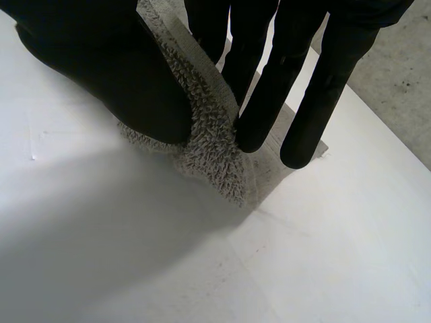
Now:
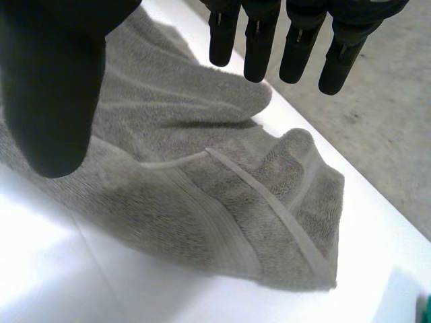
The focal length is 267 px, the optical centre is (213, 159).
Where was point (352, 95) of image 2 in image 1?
[406, 62]
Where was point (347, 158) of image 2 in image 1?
[392, 129]
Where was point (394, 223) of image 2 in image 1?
out of view
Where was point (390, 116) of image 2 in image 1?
out of view
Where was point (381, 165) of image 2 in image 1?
[430, 137]
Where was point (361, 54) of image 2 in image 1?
[424, 15]
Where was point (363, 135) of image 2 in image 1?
[414, 105]
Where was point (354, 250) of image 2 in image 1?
[413, 218]
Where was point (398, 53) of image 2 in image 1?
out of view
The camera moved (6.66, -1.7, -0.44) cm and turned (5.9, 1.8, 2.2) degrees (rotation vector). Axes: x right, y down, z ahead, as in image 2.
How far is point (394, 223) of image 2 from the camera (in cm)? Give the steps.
In image 1: out of view, so can't triangulate
Estimated depth ≈ 45.4 cm
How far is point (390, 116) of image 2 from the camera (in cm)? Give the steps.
In image 1: out of view, so can't triangulate
Estimated depth ≈ 51.4 cm
